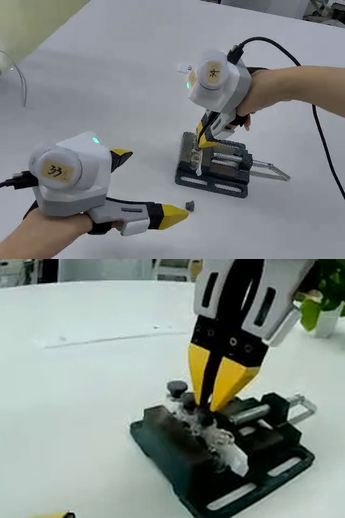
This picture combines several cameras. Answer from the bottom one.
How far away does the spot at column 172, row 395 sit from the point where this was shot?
Maybe 25.4cm.
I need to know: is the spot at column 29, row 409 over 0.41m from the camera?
Nope.
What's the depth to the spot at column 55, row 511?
19.5cm from the camera.
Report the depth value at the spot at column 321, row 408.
37.8cm, roughly.
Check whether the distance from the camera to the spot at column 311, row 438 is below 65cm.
Yep.
